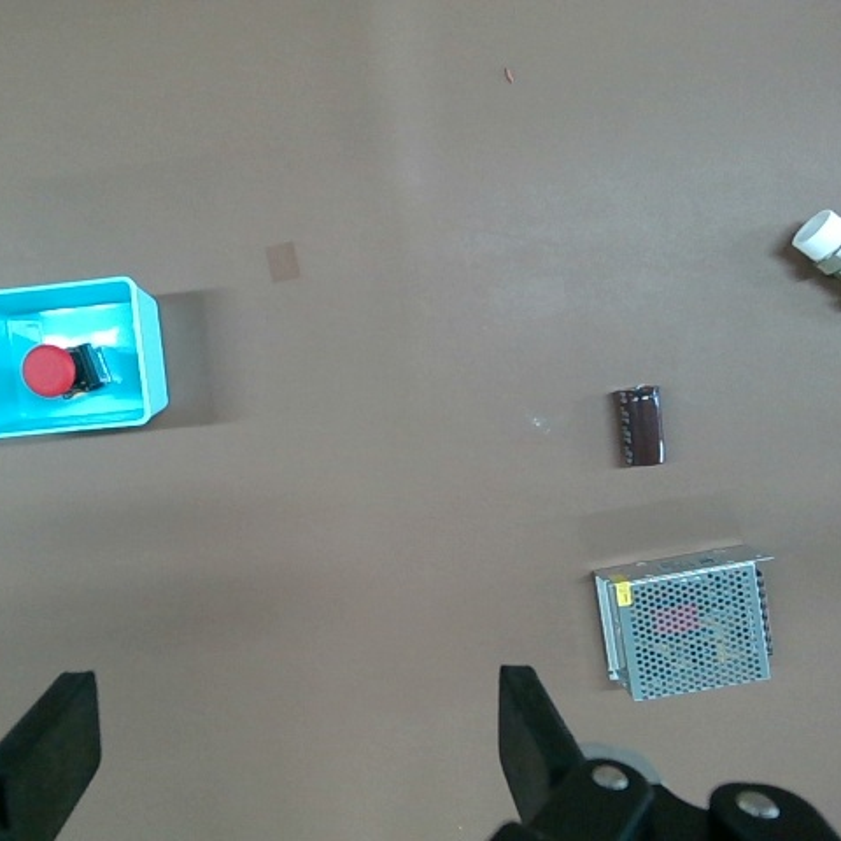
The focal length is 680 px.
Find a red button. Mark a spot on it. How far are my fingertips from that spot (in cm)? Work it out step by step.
Where the fingertips would meet: pixel (302, 684), depth ≈ 16.4 cm
Red button: pixel (49, 367), depth ≈ 49.2 cm
Forward = object depth - fingertip depth = 49.2 - 16.4 = 32.8 cm
Right of the fingertips ≈ -20.4 cm
Down from the fingertips ≈ -10.7 cm
Straight-line distance = √(forward² + right² + down²) = √(32.8² + (-20.4)² + (-10.7)²) = 40.1 cm
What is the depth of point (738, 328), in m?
0.545
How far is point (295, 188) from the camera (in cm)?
54.9
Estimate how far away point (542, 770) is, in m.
0.116
